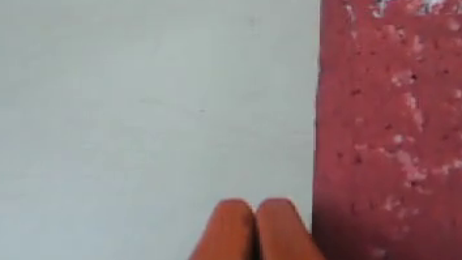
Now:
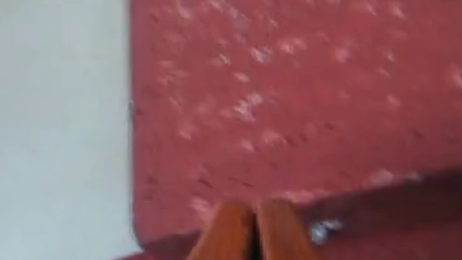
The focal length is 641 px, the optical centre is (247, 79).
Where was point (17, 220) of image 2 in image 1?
out of view
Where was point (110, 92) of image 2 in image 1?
[246, 166]
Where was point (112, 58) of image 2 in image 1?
[258, 121]
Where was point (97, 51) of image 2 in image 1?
[239, 107]
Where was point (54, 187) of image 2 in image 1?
out of view
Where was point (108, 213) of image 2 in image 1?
out of view
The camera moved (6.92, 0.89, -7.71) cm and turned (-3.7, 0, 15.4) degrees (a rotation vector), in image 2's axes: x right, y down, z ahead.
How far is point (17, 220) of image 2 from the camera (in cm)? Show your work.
Same point in image 1: out of view, so can't triangulate
Estimated depth ~ 28.5 cm
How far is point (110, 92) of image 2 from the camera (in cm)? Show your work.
Same point in image 1: (246, 166)
Lens distortion: small
Corrected for the turn = (246, 166) rotated by (3.7, 0, -15.4) degrees = (263, 122)
Shift in x = 263 - 110 = 153 px
Pixels from centre = 263 - 247 = 16 px
Depth = (focal length * move right - pixels from centre * move ahead) / shift = (641 * 6.92 - 16 * (-7.71)) / 153 = (4435.72 - (-123.36)) / 153 = 4559.08 / 153 = 29.8 cm
